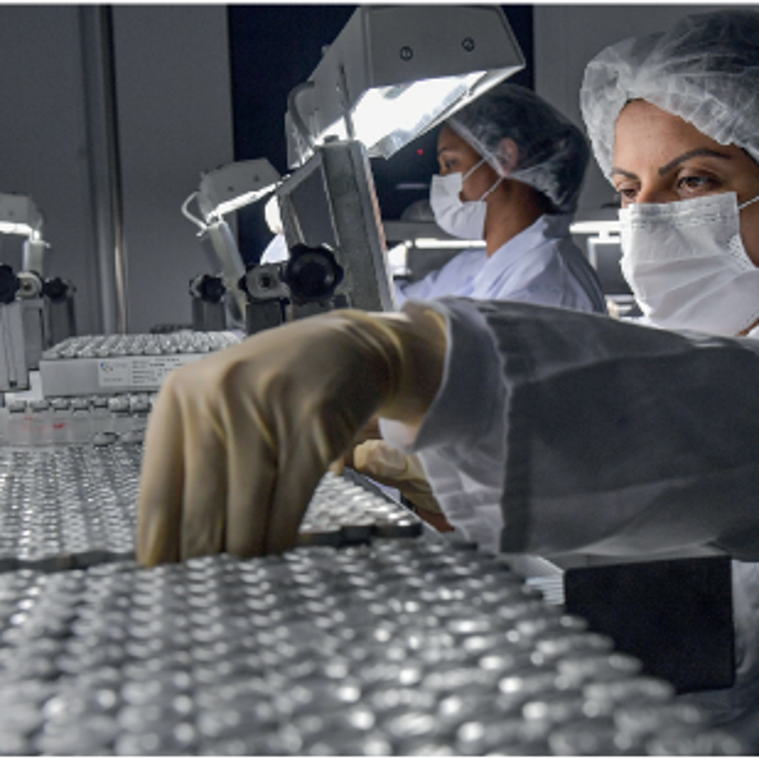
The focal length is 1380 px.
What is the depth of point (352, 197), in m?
1.06
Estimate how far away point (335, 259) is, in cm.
103.9
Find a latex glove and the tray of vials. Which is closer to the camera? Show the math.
Latex glove: pixel (273, 426), depth ≈ 61.8 cm
Tray of vials: pixel (124, 362), depth ≈ 133.1 cm
Compare the depths: 61.8 < 133.1
Closer to the camera: latex glove
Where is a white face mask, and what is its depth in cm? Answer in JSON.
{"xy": [696, 264], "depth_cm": 106.9}
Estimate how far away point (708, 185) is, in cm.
105.6
